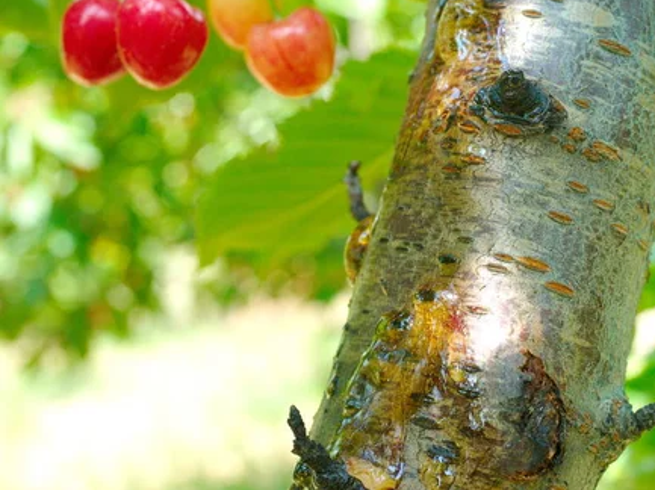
(1) Give the depth of the red cherry at pixel x=159, y=37 relative to the camera. In cm, please.
Solution: 33.8
(2) How far does the sunlit leaf at pixel x=307, y=168 lie from the point of view of this shot in cm?
Solution: 38.4
(3) Find the distance between the sunlit leaf at pixel x=307, y=168 and the red cherry at pixel x=159, y=37. In cm, please.
Solution: 6.2
